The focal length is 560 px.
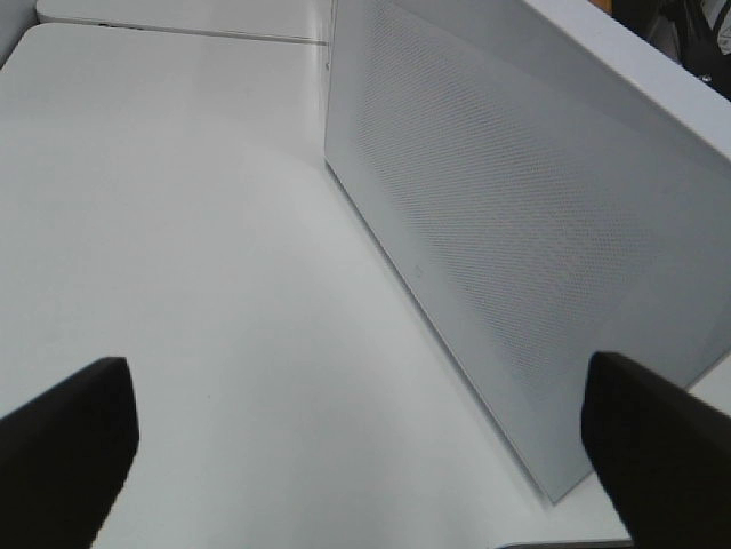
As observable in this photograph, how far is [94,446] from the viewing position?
10.3 centimetres

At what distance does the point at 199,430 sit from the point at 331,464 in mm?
87

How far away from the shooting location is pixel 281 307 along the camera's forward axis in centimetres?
42.5

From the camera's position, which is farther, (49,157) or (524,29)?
(49,157)

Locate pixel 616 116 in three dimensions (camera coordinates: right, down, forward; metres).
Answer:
(0.099, -0.052, 0.223)

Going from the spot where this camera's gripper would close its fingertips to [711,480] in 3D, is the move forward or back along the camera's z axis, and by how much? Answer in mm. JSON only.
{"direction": "back", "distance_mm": 38}

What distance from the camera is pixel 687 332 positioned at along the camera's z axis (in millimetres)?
223

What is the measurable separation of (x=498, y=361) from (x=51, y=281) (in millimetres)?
327

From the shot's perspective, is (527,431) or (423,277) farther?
(423,277)

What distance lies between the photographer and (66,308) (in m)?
0.409

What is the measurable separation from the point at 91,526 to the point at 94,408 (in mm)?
21

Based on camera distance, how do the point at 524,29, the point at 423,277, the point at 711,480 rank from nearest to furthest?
the point at 711,480 → the point at 524,29 → the point at 423,277

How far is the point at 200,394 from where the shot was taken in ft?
1.229

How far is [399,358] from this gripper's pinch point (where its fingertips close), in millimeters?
288

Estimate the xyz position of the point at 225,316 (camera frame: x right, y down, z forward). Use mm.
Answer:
(-101, 49, 415)

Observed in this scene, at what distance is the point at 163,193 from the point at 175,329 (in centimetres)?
14.2

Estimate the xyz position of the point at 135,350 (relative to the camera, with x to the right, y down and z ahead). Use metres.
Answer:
(-0.157, 0.070, 0.391)

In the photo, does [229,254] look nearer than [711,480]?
No

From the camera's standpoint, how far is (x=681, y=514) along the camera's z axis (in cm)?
9.0

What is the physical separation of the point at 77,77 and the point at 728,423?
25.52 inches

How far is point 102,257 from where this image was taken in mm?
441

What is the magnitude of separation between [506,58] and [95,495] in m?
0.245

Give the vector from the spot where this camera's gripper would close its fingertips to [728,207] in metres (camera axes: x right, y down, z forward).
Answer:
(0.124, -0.046, 0.072)

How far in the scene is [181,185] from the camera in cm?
49.9

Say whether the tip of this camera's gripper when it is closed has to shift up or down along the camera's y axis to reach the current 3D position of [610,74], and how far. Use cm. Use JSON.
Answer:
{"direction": "up", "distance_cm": 9.9}

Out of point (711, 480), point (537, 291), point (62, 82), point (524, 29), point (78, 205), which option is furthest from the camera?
point (62, 82)

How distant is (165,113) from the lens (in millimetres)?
563
